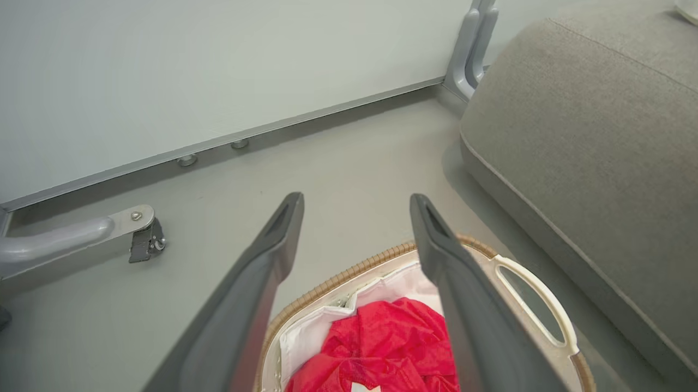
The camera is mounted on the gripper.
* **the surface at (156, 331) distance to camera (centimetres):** 36.5
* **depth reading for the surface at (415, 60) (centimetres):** 61.4
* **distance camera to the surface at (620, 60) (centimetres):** 27.9
